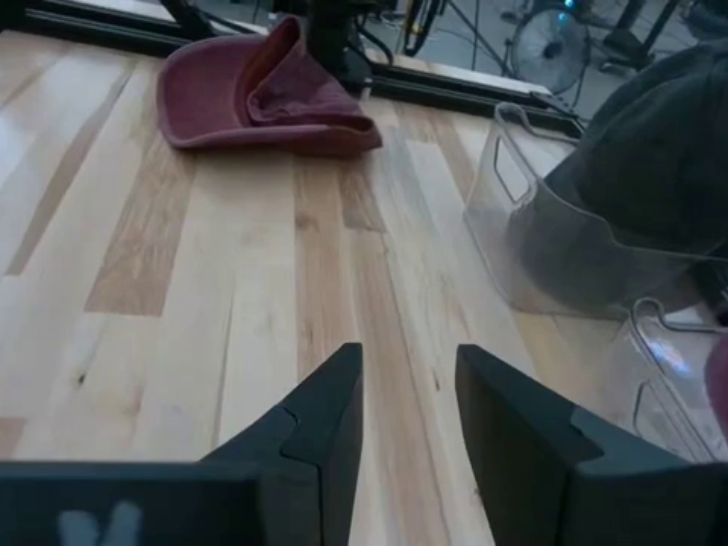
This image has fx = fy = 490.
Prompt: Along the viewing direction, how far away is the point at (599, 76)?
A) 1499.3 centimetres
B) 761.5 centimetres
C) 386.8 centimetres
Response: C) 386.8 centimetres

